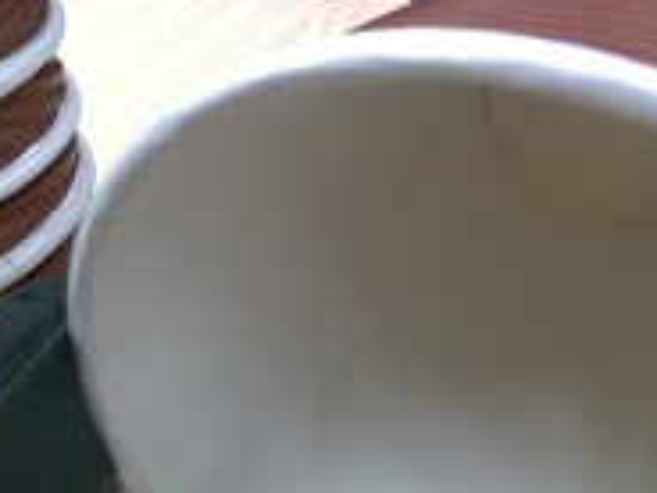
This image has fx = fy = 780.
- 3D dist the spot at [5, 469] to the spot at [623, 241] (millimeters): 95
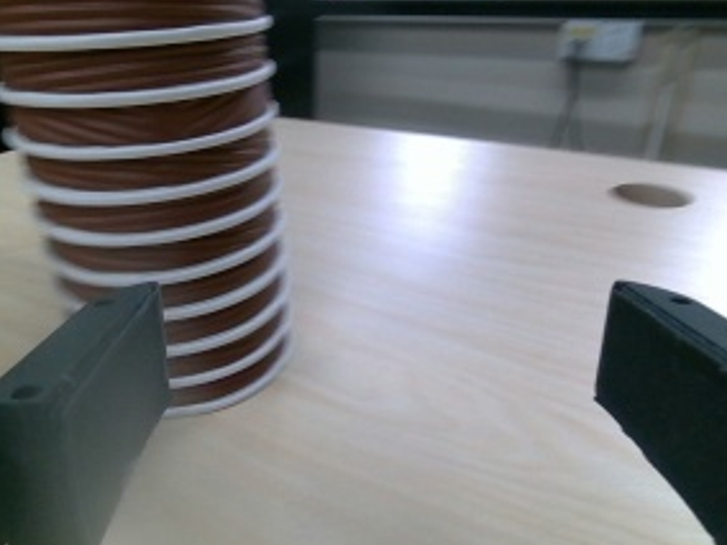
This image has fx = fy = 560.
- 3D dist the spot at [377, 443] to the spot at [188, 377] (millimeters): 69
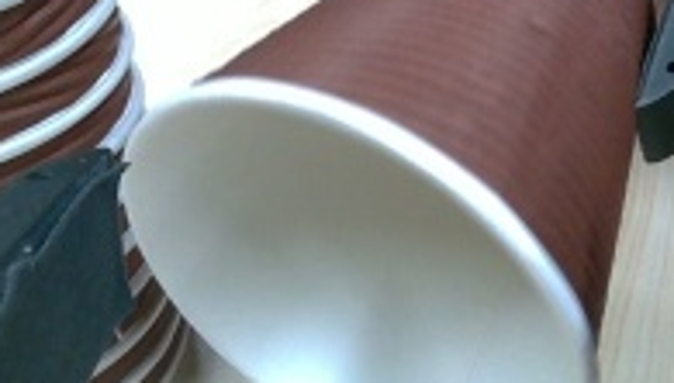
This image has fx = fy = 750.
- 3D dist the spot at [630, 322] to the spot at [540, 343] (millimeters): 142
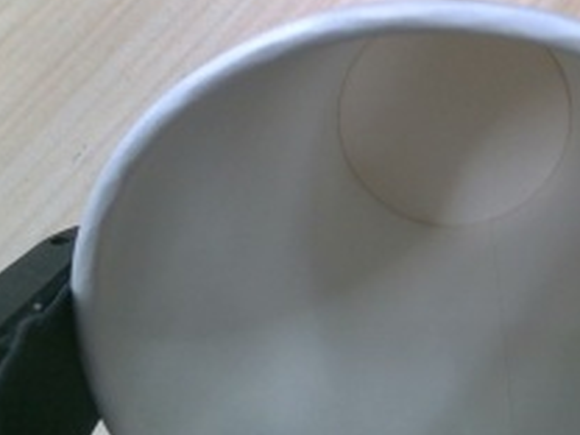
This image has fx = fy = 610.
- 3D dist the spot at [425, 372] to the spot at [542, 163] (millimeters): 55
